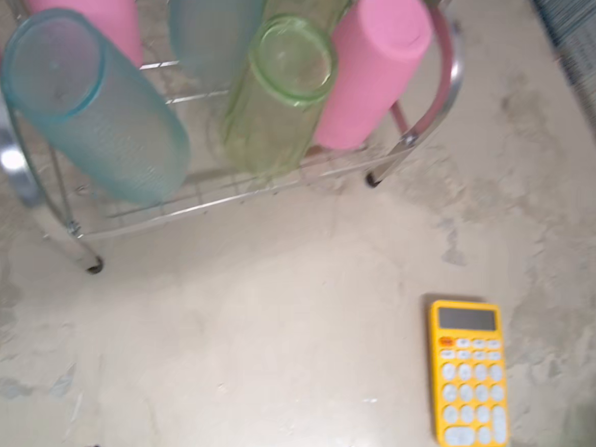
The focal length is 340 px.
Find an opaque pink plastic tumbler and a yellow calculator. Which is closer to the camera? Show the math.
Opaque pink plastic tumbler: pixel (381, 38), depth ≈ 23.6 cm
Yellow calculator: pixel (466, 323), depth ≈ 36.5 cm
Comparison: 23.6 < 36.5
Answer: opaque pink plastic tumbler
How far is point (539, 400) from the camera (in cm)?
38.5
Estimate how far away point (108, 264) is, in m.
0.314
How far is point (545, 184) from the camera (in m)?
0.459
